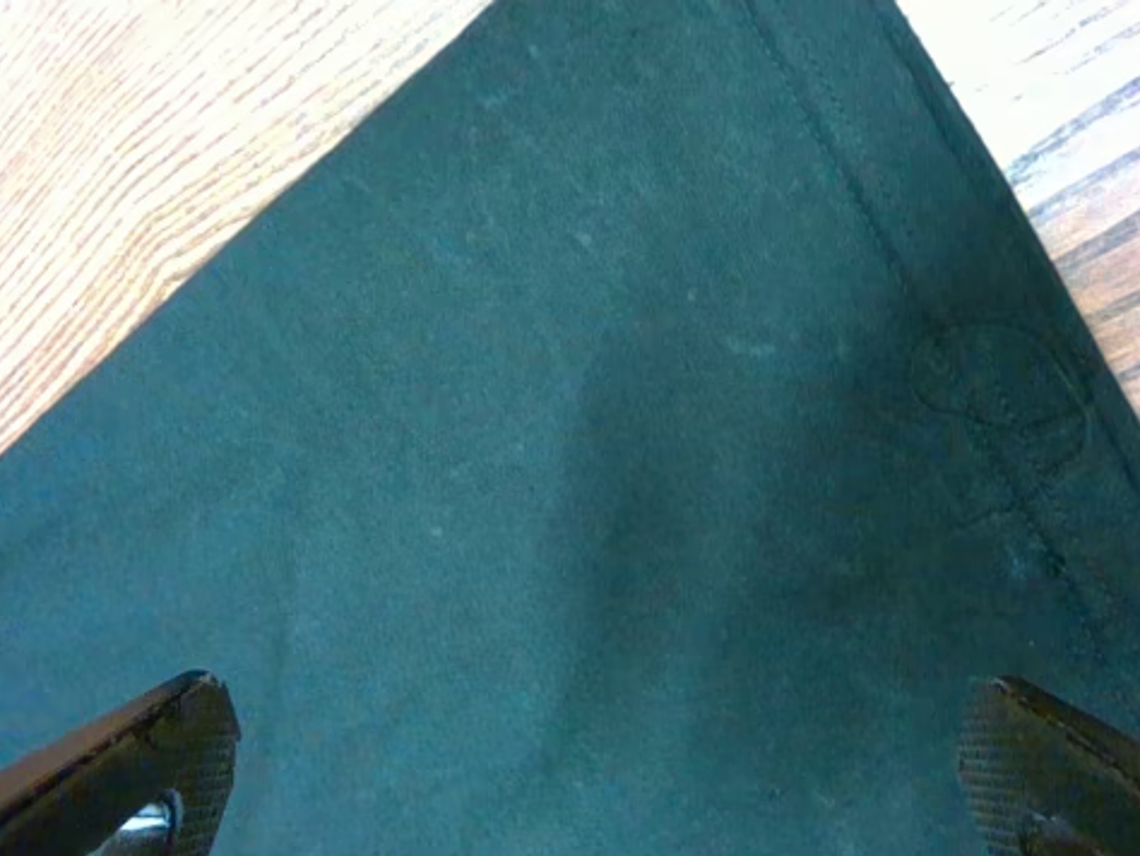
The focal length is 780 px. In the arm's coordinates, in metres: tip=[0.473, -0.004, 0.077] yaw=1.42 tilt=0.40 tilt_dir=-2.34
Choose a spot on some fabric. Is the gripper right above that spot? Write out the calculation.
Fabric: at (607, 460)
Where the gripper would land: (721, 516)
Error right in the image ≈ -0.027 m
Error up in the image ≈ 0.010 m
Image right, in the arm's axes = (cos(yaw), sin(yaw)) = (cos(1.42), sin(1.42)) = (0.150, 0.989)
Image up, in the arm's axes = (-sin(yaw), cos(yaw)) = (-0.989, 0.150)
Move = error right × image right + error up × image up = -0.027 × (0.150, 0.989) + 0.010 × (-0.989, 0.150) = (-0.014, -0.025) m
Goal = tip + move = (0.473, -0.004) + (-0.014, -0.025) = (0.459, -0.029) m
Length of the move = √((-0.014)² + (-0.025)²) = 0.029 m
Lined up (within 0.02 m)? 0.029 ≥ 0.02, so no
